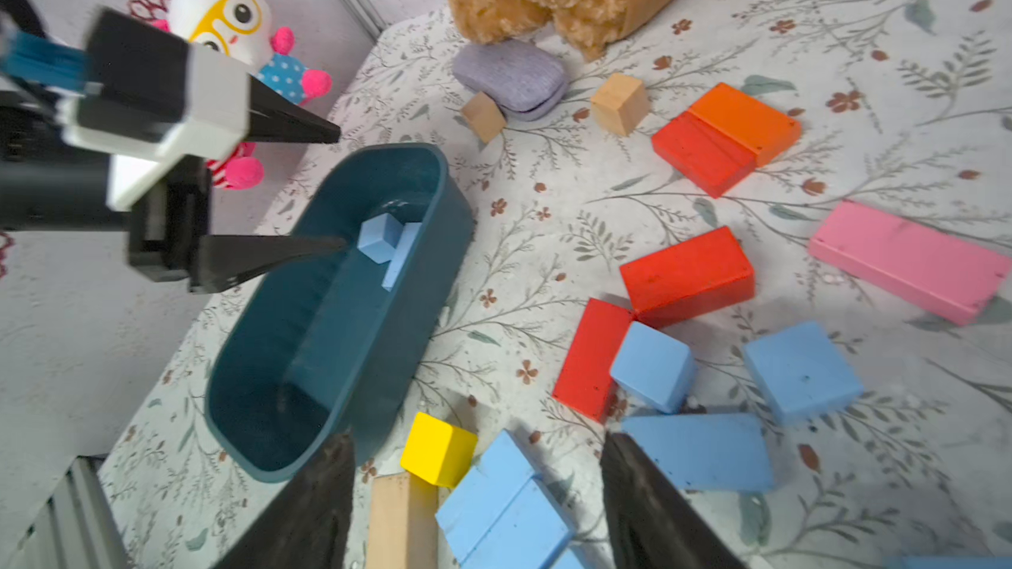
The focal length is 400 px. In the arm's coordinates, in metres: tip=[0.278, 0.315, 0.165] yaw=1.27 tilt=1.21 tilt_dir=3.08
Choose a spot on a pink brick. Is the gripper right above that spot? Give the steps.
Pink brick: pixel (910, 260)
Going straight down, the gripper lands at: (638, 519)
Error right in the image ≈ 0.143 m
Error up in the image ≈ 0.084 m
Image right, in the arm's axes = (cos(yaw), sin(yaw)) = (cos(1.27), sin(1.27)) = (0.296, 0.955)
Image up, in the arm's axes = (-sin(yaw), cos(yaw)) = (-0.955, 0.296)
Move = error right × image right + error up × image up = 0.143 × (0.296, 0.955) + 0.084 × (-0.955, 0.296) = (-0.038, 0.161) m
Target = tip + move = (0.278, 0.315) + (-0.038, 0.161) = (0.240, 0.476) m
Length of the move = √((-0.038)² + 0.161²) = 0.165 m
Lined up (within 0.02 m)? 0.165 ≥ 0.02, so no
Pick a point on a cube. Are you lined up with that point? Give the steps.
Cube: pixel (379, 244)
Going straight down, the gripper lands at: (638, 519)
Error right in the image ≈ -0.171 m
Error up in the image ≈ 0.194 m
Image right, in the arm's axes = (cos(yaw), sin(yaw)) = (cos(1.27), sin(1.27)) = (0.296, 0.955)
Image up, in the arm's axes = (-sin(yaw), cos(yaw)) = (-0.955, 0.296)
Move = error right × image right + error up × image up = -0.171 × (0.296, 0.955) + 0.194 × (-0.955, 0.296) = (-0.236, -0.106) m
Target = tip + move = (0.278, 0.315) + (-0.236, -0.106) = (0.042, 0.209) m
Length of the move = √((-0.236)² + (-0.106)²) = 0.259 m
Lined up (within 0.02 m)? 0.259 ≥ 0.02, so no
